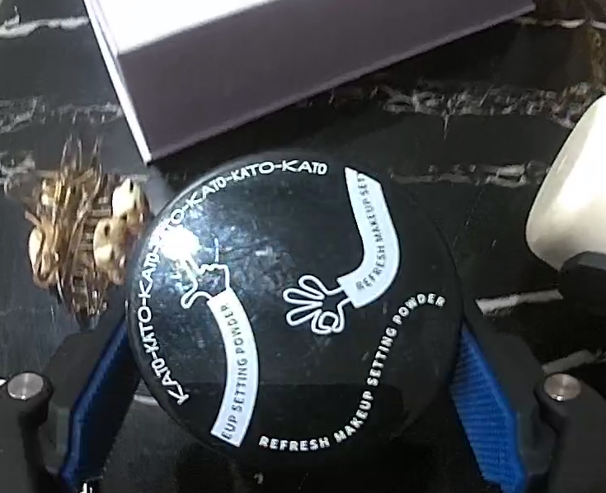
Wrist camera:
Operator: Which one is closer up, the spot at pixel x=573, y=95 or the spot at pixel x=239, y=428? Answer in JSON.
Robot: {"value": "spot at pixel x=239, y=428"}
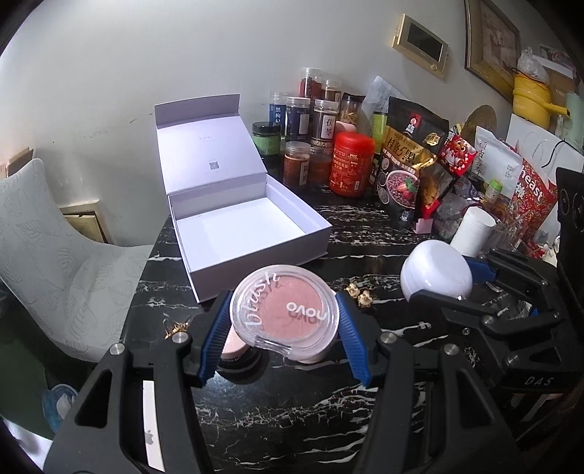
Operator: Which one is closer up, the spot at pixel x=266, y=370 or the spot at pixel x=375, y=340? Answer in JSON.
Robot: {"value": "spot at pixel x=375, y=340"}
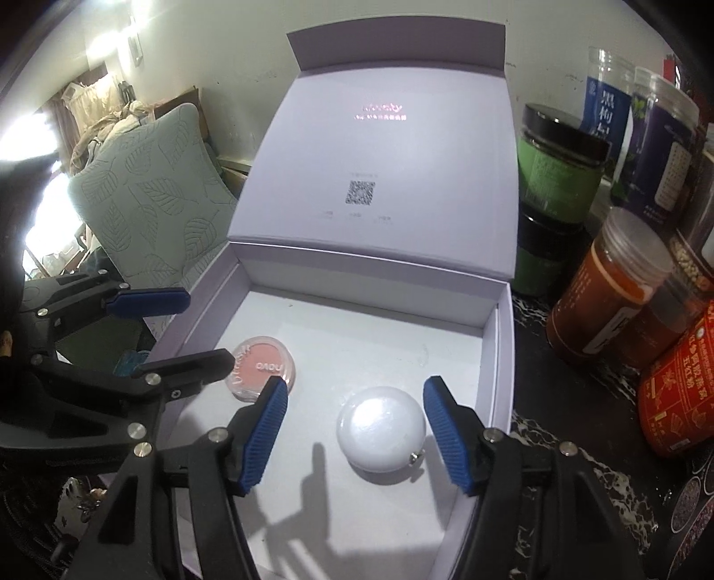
Operator: Which one is closer up, the spot at pixel x=216, y=242 or the spot at pixel x=327, y=159? Answer in JSON.
Robot: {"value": "spot at pixel x=327, y=159"}
